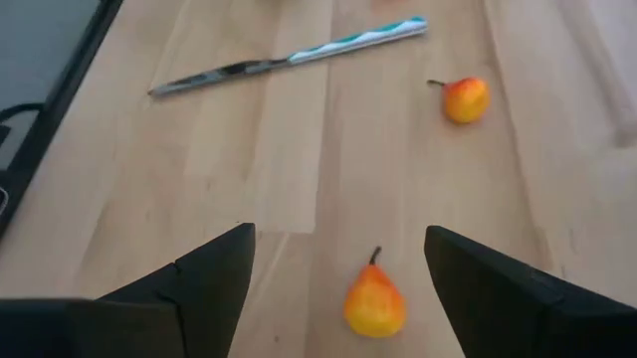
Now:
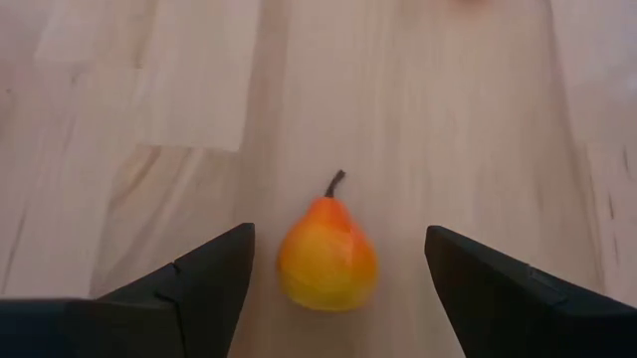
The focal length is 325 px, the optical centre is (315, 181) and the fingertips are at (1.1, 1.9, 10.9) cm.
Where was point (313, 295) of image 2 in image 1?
[367, 327]
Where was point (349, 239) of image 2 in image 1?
[388, 290]
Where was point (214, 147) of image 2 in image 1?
[296, 231]
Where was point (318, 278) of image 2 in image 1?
[368, 316]
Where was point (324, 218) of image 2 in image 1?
[370, 278]
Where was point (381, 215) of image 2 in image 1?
[406, 277]
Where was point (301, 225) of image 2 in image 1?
[355, 284]
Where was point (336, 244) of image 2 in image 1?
[379, 294]
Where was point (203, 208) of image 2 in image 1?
[290, 274]
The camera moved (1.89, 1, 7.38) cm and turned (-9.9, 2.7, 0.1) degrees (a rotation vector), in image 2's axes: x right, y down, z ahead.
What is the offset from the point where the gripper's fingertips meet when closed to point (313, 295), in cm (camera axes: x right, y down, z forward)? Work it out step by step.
Same point in image 1: (367, 327)
Lens distortion: small
Without the rotation = (367, 327) rotated by (9.9, -2.7, -0.1) degrees = (349, 263)
Disparity in x = 349 - 313 = 36 px
Pixels from centre = 349 - 315 = 34 px
Depth = (focal length * move right - pixels from centre * move ahead) / disparity = (325 * 1.89 - 34 * 7.38) / 36 = (614.25 - 250.92) / 36 = 363.33 / 36 = 10.1 cm
Right of the camera = (x - centre x) * depth / focal length = (313 - 315) * 10.1 / 325 = -0.1 cm
Down from the camera = (y - centre y) * depth / focal length = (295 - 181) * 10.1 / 325 = 3.5 cm
Offset = (right, down, depth) - fingertips = (-0.1, 3.5, 10.1) - (1.1, 1.9, 10.9) = (-1.2, 1.6, -0.8) cm
Between the fingers? maybe
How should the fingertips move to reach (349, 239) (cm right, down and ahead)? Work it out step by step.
Same point in image 1: (388, 290)
Lens distortion: small
Without the rotation = (388, 290) rotated by (9.9, -2.7, -0.1) degrees = (370, 230)
Disparity in x = 370 - 349 = 21 px
Pixels from centre = 370 - 315 = 55 px
Depth = (focal length * move right - pixels from centre * move ahead) / disparity = (325 * 1.89 - 55 * 7.38) / 21 = (614.25 - 405.9) / 21 = 208.35 / 21 = 9.9 cm
Right of the camera = (x - centre x) * depth / focal length = (349 - 315) * 9.9 / 325 = 1.0 cm
Down from the camera = (y - centre y) * depth / focal length = (239 - 181) * 9.9 / 325 = 1.8 cm
Offset = (right, down, depth) - fingertips = (1.0, 1.8, 9.9) - (1.1, 1.9, 10.9) = (-0.1, -0.1, -1.0) cm
Between the fingers? yes
